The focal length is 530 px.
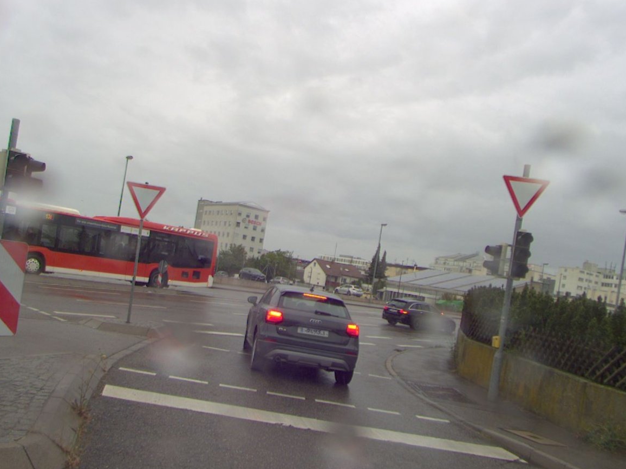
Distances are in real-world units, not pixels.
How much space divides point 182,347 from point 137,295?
38.8ft

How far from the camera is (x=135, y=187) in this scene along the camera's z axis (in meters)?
11.1

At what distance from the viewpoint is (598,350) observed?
8490 millimetres

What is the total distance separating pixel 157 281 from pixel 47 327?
14.7m

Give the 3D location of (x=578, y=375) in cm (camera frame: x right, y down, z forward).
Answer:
(428, 222, 887)

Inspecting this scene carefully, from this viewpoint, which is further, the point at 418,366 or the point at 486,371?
the point at 418,366

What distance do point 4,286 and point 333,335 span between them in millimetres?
5498

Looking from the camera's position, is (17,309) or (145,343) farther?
(145,343)

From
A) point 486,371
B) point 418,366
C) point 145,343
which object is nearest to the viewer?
point 145,343

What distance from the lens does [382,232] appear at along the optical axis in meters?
55.0

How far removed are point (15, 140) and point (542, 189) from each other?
9.05 meters

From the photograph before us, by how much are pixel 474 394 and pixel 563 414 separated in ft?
7.12

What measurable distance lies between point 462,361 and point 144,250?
57.4ft

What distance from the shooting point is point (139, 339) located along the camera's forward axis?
33.6 ft

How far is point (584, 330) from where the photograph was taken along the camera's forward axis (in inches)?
351

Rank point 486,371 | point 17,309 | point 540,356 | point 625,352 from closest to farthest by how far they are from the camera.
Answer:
point 17,309 → point 625,352 → point 540,356 → point 486,371

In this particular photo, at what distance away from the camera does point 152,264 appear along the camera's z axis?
25831mm

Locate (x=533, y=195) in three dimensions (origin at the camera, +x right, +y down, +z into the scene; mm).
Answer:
(4014, -666, 10154)

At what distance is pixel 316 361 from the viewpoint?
28.0ft

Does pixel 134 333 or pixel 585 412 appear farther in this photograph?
pixel 134 333

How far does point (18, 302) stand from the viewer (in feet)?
13.6

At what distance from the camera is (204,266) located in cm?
2774

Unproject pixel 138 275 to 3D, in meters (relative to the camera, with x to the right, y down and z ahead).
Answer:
(-8.48, 1.91, 25.26)
